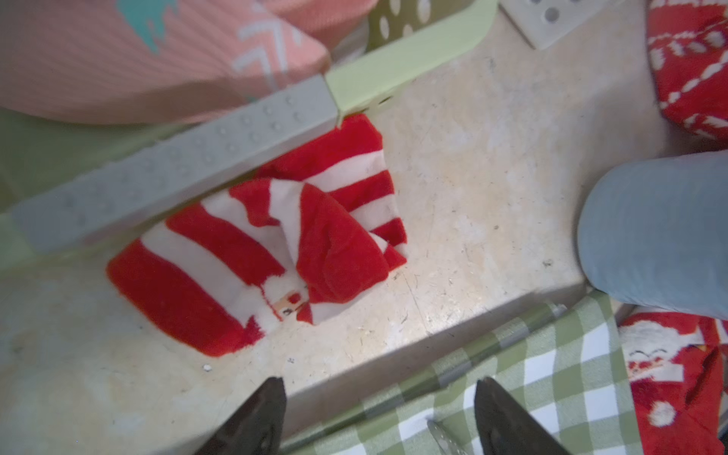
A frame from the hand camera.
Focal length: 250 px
I want to point straight at the red-and-white striped sock at pixel (237, 252). In my camera view, up or down? Tell me briefly. Go up.
Is the red-and-white striped sock at pixel (237, 252) found on the right side of the jaws from the camera's view? True or false? false
Depth reading at the red-and-white striped sock at pixel (237, 252), in cm? Tell me briefly. 12.3 cm, roughly.
